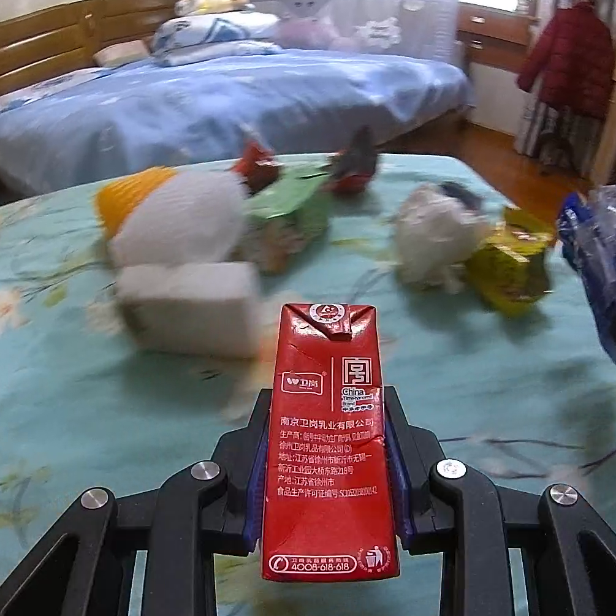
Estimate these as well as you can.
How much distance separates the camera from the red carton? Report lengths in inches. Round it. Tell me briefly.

The depth is 3 in.

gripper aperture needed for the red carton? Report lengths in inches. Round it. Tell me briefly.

1 in, roughly.

